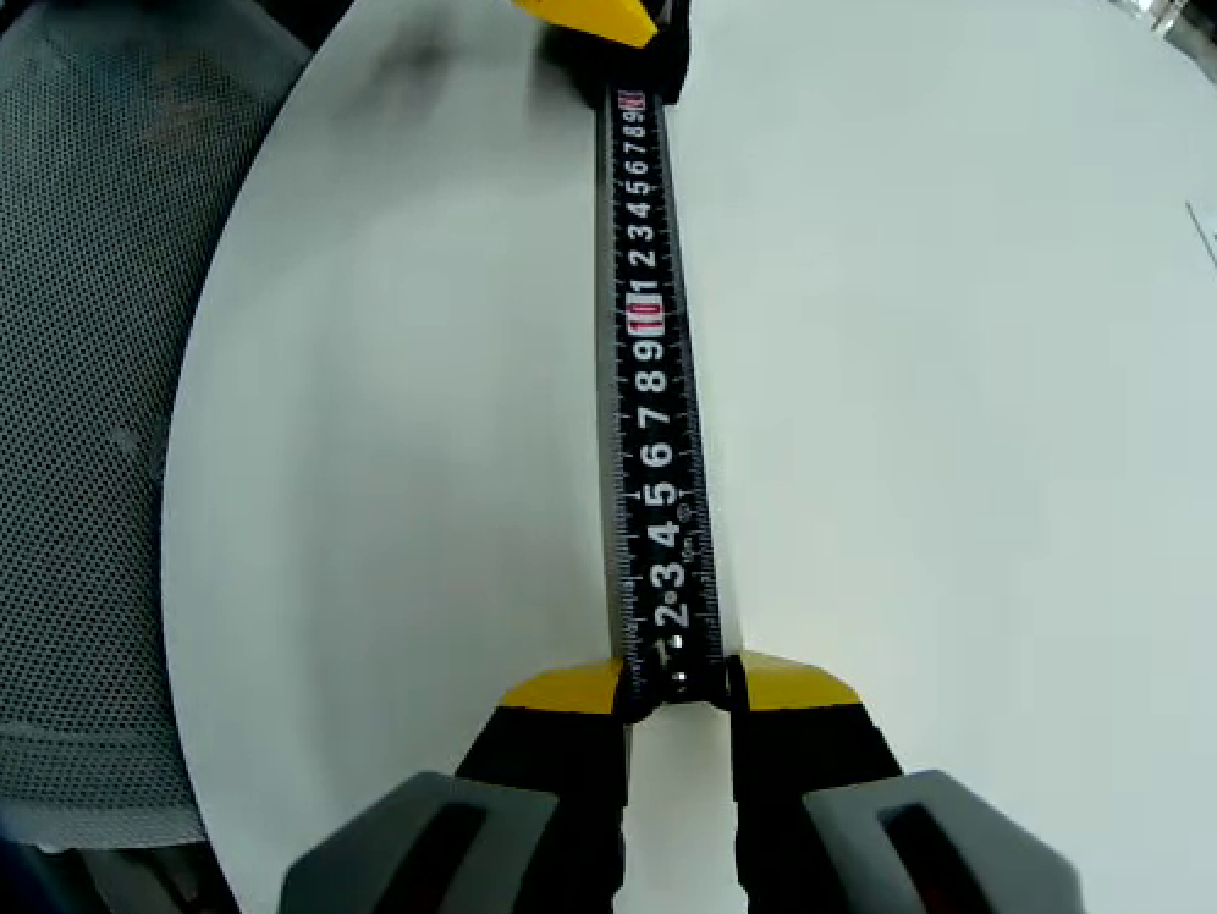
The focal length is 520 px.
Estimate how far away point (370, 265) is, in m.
0.162
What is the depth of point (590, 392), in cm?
14.7
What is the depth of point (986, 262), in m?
0.164
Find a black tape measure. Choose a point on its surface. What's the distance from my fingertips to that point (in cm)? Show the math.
Where the fingertips would meet: pixel (677, 652), depth: about 12.5 cm
Black tape measure: pixel (661, 533), depth: about 12.2 cm
Forward = object depth - fingertip depth = 12.2 - 12.5 = -0.3 cm
Right of the fingertips: about -0.4 cm
Down from the fingertips: about -3.3 cm
Distance = sqrt(forward^2 + right^2 + down^2) = sqrt((-0.3)^2 + (-0.4)^2 + (-3.3)^2) = 3.3 cm
